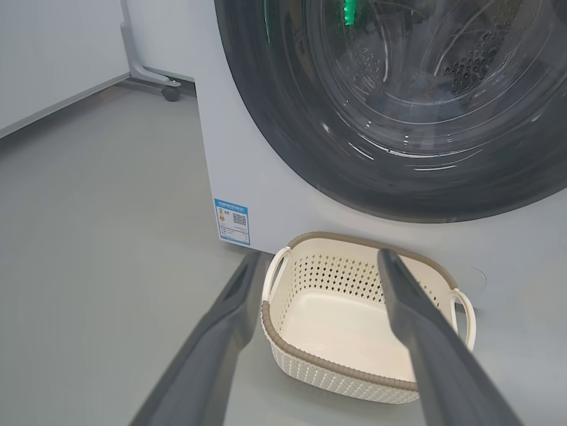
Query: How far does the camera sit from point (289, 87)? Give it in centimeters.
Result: Around 33.8cm.
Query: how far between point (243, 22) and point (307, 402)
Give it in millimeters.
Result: Somewhere around 478mm.
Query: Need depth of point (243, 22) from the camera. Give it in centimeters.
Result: 30.1cm or so.
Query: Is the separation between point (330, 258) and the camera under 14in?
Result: no
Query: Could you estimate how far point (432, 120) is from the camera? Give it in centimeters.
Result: Depth: 33.6cm.
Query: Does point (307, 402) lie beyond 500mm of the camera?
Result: no
